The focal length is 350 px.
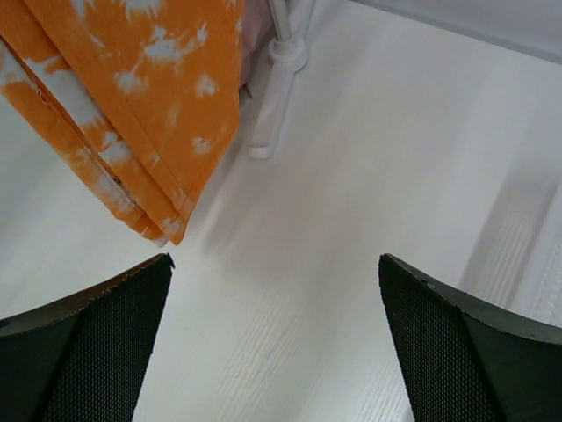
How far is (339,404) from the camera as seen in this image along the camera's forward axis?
366 mm

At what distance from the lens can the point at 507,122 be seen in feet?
1.48

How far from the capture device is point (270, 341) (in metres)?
0.40

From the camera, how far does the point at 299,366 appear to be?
38.5 centimetres

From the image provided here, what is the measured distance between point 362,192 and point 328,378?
0.23 meters

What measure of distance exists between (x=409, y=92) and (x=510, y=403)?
0.49 meters

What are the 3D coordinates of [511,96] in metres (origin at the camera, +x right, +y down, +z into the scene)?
(0.314, -0.160, 0.463)

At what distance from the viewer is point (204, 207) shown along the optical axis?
470 millimetres

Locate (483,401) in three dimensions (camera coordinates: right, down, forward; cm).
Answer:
(4.4, 4.1, 7.4)

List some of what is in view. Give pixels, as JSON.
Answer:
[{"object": "trousers", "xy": [165, 105]}]

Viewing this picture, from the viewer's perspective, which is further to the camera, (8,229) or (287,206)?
(8,229)

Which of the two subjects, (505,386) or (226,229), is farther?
(226,229)

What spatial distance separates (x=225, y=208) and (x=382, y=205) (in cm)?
20.6

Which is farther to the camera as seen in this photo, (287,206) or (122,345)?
(287,206)

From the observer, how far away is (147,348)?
125mm

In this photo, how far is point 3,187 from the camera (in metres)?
0.53

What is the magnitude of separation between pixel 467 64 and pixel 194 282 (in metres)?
0.49

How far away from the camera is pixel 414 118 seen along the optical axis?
0.47 m
